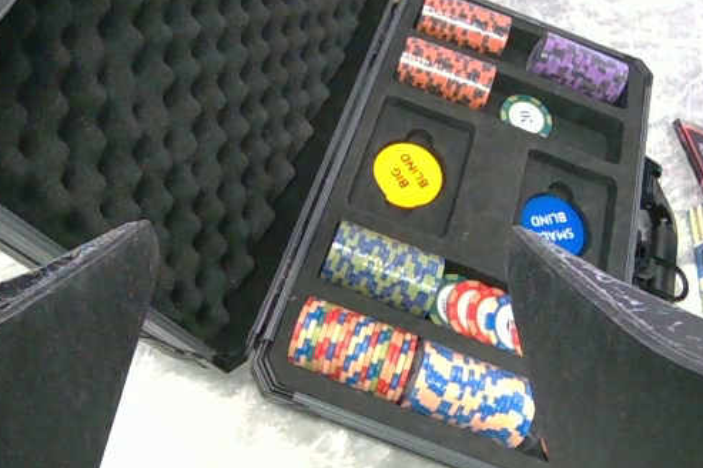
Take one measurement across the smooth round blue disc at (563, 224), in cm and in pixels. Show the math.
True size ~ 4.6 cm
Edges: (526, 204), (585, 236)
Apparent size = sqrt((585 - 526)**2 + (236 - 204)**2) = 67 px
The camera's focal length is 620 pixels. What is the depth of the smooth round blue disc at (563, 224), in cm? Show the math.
Depth = focal length * true size / apparent size = 620 * 4.6 / 67 = 42.6 cm
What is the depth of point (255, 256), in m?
0.362
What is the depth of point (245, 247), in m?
0.358
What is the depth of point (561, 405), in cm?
11.0
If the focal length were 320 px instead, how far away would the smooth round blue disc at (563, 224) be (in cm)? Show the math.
Depth = focal length * true size / apparent size = 320 * 4.6 / 67 = 22.0 cm
